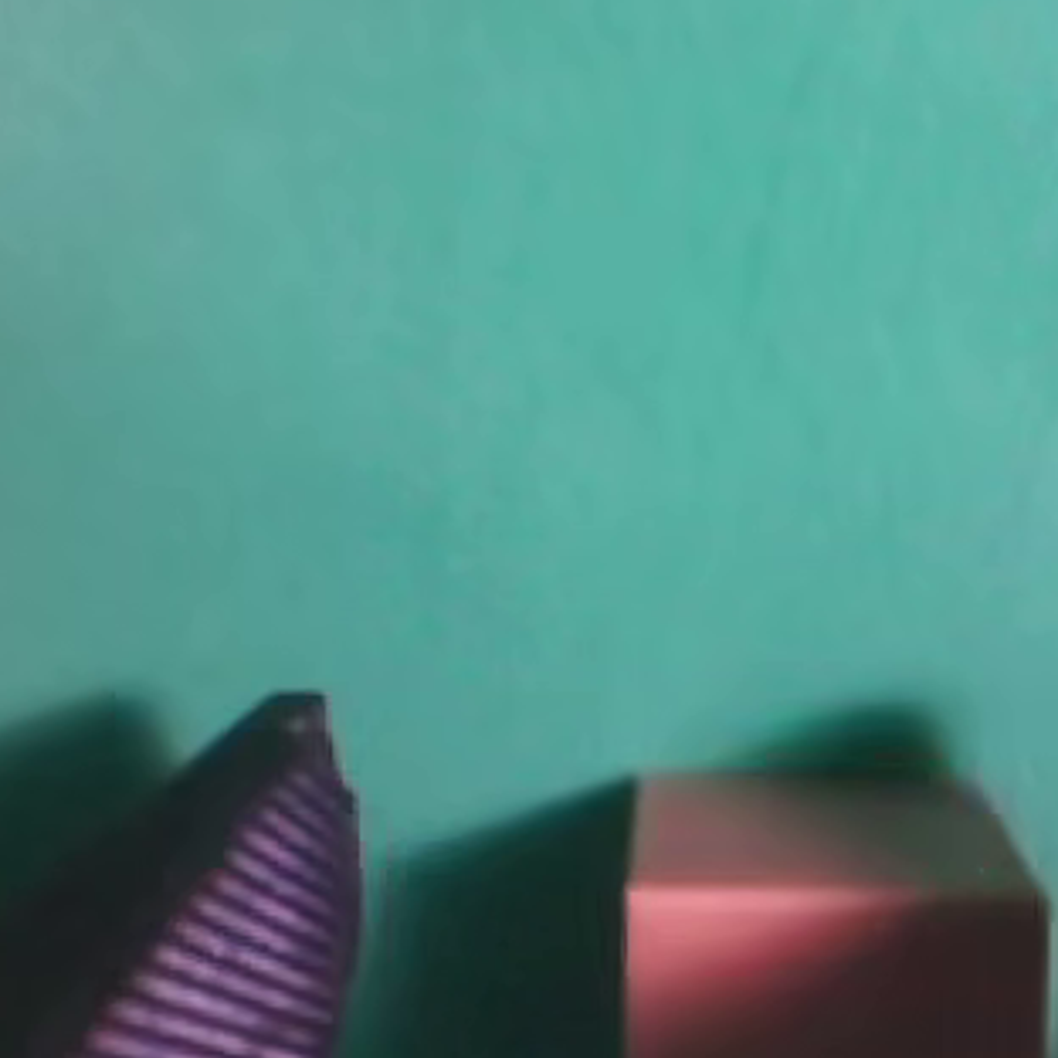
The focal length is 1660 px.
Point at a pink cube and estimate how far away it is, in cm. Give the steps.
Pixel: (839, 937)
Edge pixels: (629, 985), (1046, 985)
Size in the image = 1046 - 629 = 417 px
True size ≈ 3.0 cm
Distance from the camera = focal length * true size / size in the image = 1660 * 3.0 / 417 = 11.9 cm
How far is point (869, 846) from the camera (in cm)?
13.0
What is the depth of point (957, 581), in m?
0.150
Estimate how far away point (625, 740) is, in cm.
14.9
